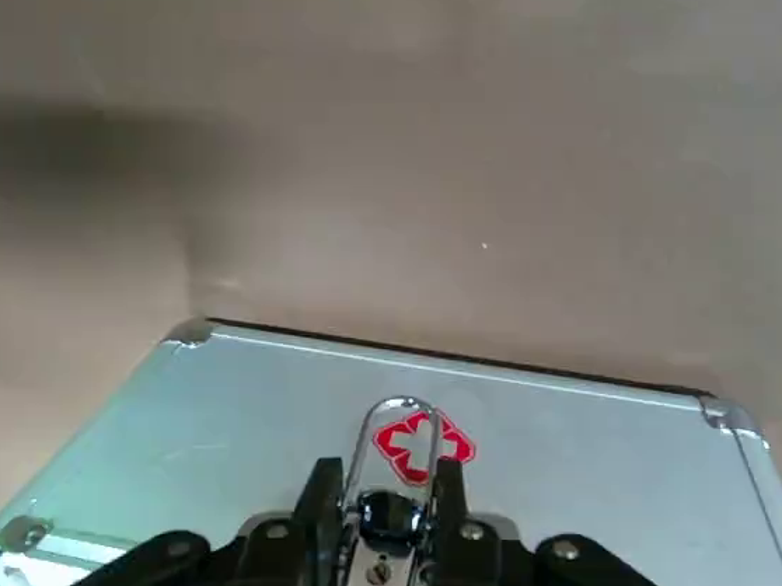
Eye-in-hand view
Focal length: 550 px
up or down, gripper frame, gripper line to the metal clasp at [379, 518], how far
0.2 cm down
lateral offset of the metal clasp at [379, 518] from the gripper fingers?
0.2 cm to the left
